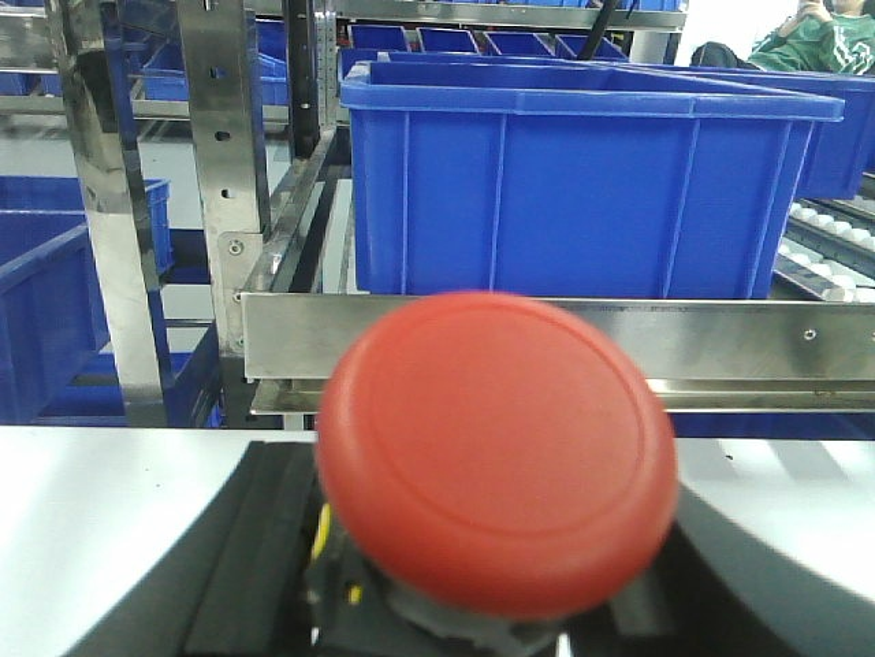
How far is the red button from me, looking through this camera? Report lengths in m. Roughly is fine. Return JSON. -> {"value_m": 0.08}
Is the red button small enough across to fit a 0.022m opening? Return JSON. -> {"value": false}
